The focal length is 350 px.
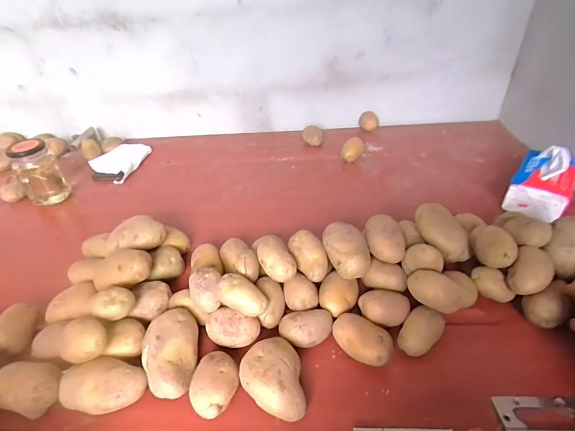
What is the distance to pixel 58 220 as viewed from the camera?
77.3cm

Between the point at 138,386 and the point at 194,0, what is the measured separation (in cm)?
79.9

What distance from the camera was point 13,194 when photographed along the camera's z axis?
76.5cm

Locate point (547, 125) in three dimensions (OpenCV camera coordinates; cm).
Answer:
(55.1, -19.1, 74.1)

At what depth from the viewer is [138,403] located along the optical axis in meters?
0.412

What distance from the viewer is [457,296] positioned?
0.444 metres

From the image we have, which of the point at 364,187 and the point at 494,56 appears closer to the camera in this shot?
the point at 364,187

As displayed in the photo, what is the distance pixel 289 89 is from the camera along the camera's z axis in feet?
3.032

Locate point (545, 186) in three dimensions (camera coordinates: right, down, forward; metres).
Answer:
(0.458, -0.052, 0.620)

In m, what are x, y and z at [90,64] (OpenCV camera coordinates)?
(-0.503, -0.384, 0.893)

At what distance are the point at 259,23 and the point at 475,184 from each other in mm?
605

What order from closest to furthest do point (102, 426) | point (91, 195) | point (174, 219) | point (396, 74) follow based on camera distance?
point (102, 426) → point (174, 219) → point (91, 195) → point (396, 74)

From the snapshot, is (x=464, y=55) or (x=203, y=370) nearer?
(x=203, y=370)

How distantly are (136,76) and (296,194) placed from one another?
53.5 centimetres

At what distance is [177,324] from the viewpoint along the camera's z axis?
1.426 feet

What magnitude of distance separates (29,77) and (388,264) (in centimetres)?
100.9

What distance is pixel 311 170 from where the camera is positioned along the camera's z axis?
824 mm

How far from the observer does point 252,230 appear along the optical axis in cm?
63.4

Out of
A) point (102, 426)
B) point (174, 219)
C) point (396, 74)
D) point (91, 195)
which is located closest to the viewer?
point (102, 426)

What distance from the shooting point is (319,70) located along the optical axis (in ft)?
2.931

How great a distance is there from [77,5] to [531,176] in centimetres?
102.9

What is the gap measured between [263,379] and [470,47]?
857mm

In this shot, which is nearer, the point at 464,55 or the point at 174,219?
the point at 174,219
